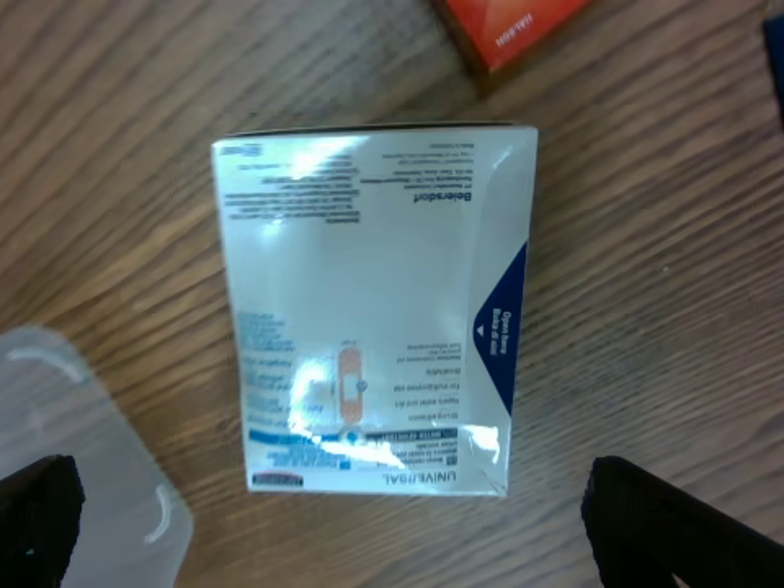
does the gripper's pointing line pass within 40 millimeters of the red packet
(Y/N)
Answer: N.
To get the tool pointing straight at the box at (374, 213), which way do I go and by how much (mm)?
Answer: right 12 / up 33
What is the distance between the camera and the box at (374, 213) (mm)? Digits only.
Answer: 135
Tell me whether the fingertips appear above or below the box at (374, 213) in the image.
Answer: Below.
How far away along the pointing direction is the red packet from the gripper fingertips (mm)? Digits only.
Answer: 65
